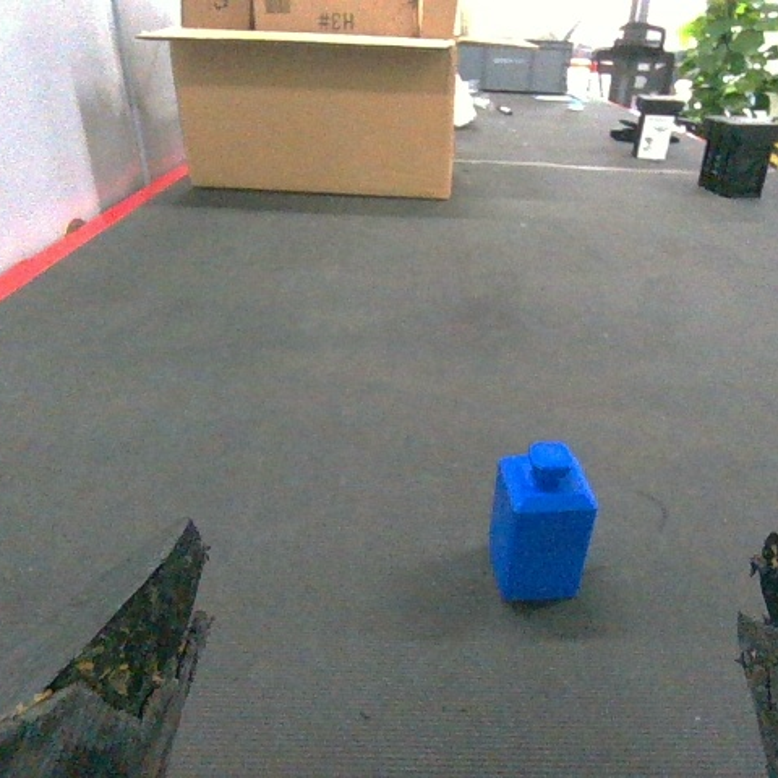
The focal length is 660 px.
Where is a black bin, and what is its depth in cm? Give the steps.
Location: (738, 149)
Edges: (706, 154), (769, 160)
Size in the image = √((769 − 706)² + (160 − 154)²) = 63 px
Real size ≈ 11.9 cm
Depth = focal length × real size / size in the image = 660 × 11.9 / 63 = 124.7 cm
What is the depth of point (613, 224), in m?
1.061
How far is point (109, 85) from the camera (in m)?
1.038
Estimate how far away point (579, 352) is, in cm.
64.7
